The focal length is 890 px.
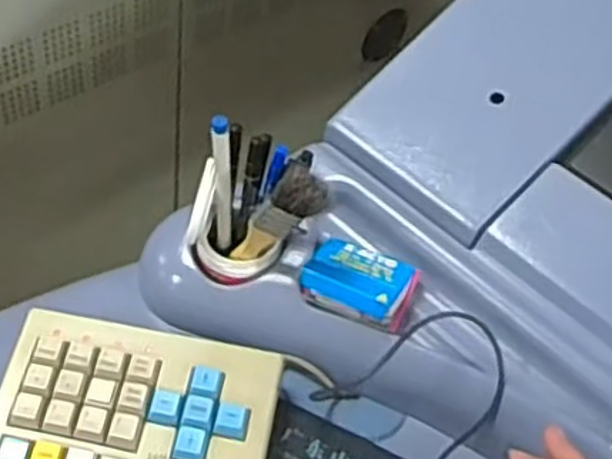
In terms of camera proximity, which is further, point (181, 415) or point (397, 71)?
point (397, 71)

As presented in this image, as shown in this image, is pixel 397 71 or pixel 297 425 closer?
pixel 297 425

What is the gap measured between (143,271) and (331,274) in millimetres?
136

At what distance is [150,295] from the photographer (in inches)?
22.83

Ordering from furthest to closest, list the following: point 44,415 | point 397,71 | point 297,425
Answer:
point 397,71, point 297,425, point 44,415

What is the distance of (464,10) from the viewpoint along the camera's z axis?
0.62 meters

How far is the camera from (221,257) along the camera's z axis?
0.55 meters

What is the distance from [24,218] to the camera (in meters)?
1.11

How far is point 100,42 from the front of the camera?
40.25 inches

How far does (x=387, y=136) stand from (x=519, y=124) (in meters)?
0.08

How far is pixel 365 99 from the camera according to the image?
0.60 meters

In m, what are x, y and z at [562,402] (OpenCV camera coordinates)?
(0.142, 0.097, 0.518)

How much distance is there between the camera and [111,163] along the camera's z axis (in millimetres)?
1135

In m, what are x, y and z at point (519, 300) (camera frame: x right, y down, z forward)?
(0.123, 0.042, 0.537)

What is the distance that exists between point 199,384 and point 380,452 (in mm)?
116

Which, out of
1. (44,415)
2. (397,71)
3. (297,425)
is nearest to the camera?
(44,415)

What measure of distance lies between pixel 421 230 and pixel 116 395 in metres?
0.21

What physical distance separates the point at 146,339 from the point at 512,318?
216mm

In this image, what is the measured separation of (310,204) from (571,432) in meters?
0.19

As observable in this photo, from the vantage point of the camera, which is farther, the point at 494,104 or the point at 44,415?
the point at 494,104

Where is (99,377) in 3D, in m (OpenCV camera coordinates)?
(-0.120, 0.086, 0.502)

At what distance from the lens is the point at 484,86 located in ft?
1.94

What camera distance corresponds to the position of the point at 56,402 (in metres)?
0.49
